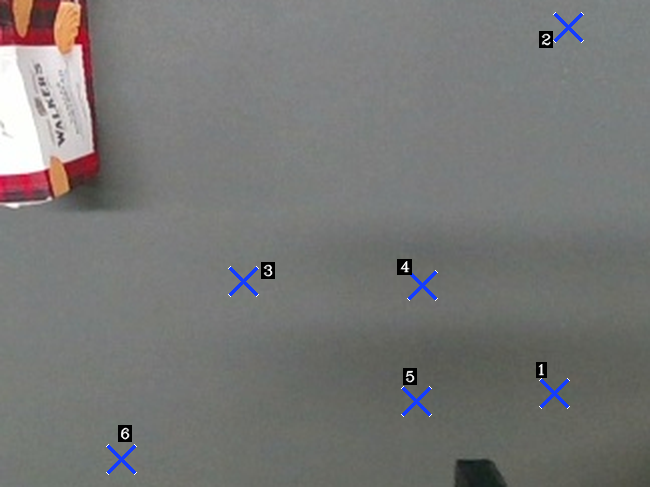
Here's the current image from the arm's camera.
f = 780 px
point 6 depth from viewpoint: 59.6 centimetres.
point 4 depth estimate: 56.8 centimetres.
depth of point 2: 52.8 centimetres.
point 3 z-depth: 56.4 centimetres.
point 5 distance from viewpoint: 59.1 centimetres.
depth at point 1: 59.2 centimetres.
